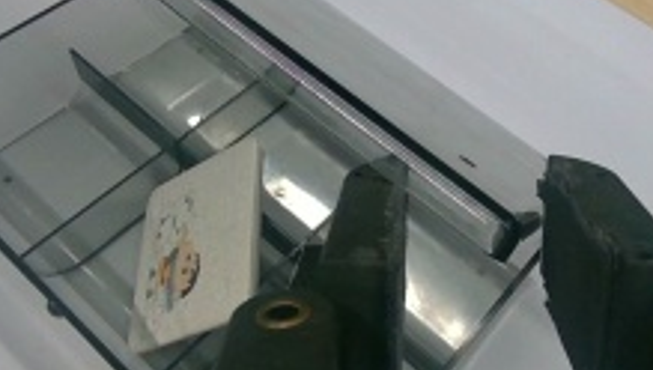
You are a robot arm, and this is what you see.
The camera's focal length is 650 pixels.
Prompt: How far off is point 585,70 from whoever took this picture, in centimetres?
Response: 28.5

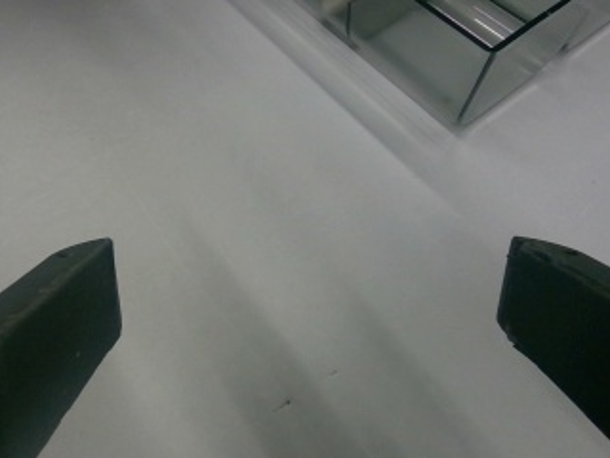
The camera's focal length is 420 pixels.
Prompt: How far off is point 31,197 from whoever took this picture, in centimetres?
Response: 16.0

